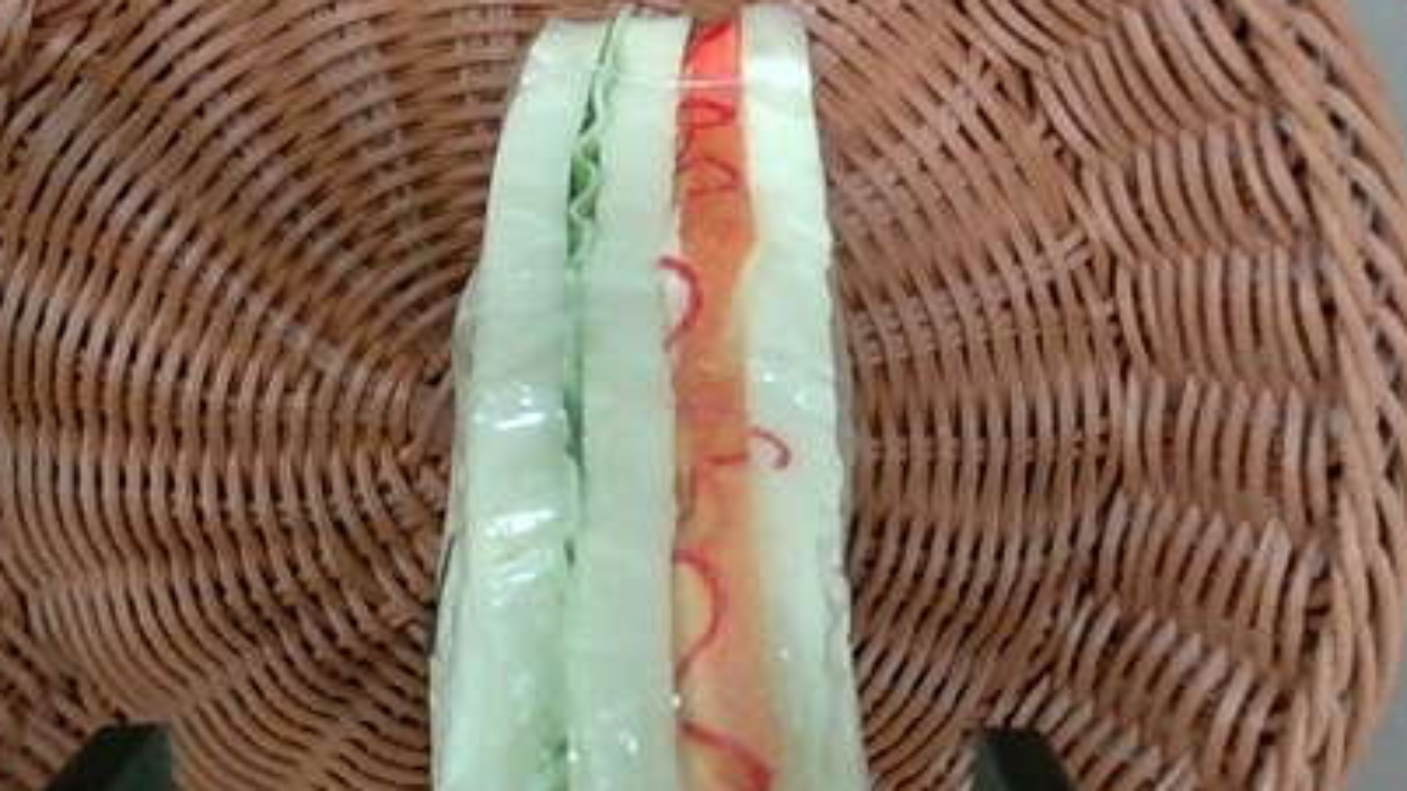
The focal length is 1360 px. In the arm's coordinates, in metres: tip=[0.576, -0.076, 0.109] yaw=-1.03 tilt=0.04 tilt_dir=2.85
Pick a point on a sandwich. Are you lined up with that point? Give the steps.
Sandwich: pixel (659, 509)
Where the gripper would land: (584, 750)
Error right in the picture ≈ 0.009 m
Error up in the picture ≈ 0.027 m
Picture right, in the arm's axes = (cos(yaw), sin(yaw)) = (cos(-1.03), sin(-1.03)) = (0.515, -0.857)
Picture up, in the arm's axes = (-sin(yaw), cos(yaw)) = (0.857, 0.515)
Move = error right × picture right + error up × picture up = 0.009 × (0.515, -0.857) + 0.027 × (0.857, 0.515) = (0.028, 0.006) m
Goal = tip + move = (0.576, -0.076) + (0.028, 0.006) = (0.604, -0.070) m
Distance to move = √(0.028² + 0.006²) = 0.029 m
Lined up (within 0.02 m)? 0.029 ≥ 0.02, so no
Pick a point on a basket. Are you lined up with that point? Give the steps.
Basket: pixel (12, 159)
Where the gripper would land: (584, 750)
Error right in the picture ≈ -0.114 m
Error up in the picture ≈ 0.065 m
Picture right, in the arm's axes = (cos(yaw), sin(yaw)) = (cos(-1.03), sin(-1.03)) = (0.515, -0.857)
Picture up, in the arm's axes = (-sin(yaw), cos(yaw)) = (0.857, 0.515)
Move = error right × picture right + error up × picture up = -0.114 × (0.515, -0.857) + 0.065 × (0.857, 0.515) = (-0.003, 0.131) m
Goal = tip + move = (0.576, -0.076) + (-0.003, 0.131) = (0.573, 0.055) m
Distance to move = √((-0.003)² + 0.131²) = 0.131 m
Lined up (within 0.02 m)? 0.131 ≥ 0.02, so no
